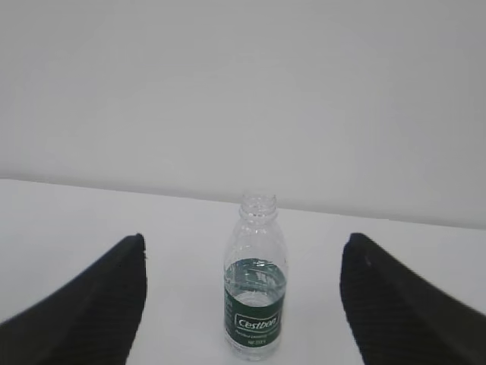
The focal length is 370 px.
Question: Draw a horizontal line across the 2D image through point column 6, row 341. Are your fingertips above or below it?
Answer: In the 2D image, the fingertips are above point column 6, row 341.

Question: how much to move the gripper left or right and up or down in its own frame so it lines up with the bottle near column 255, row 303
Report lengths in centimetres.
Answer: Shift 1.5 cm right and 16.7 cm down.

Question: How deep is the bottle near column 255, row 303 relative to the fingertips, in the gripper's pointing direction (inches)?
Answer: About 5.7 in along the axis.

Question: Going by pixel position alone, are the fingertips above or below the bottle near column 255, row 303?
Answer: In the image, the fingertips are above the bottle near column 255, row 303.

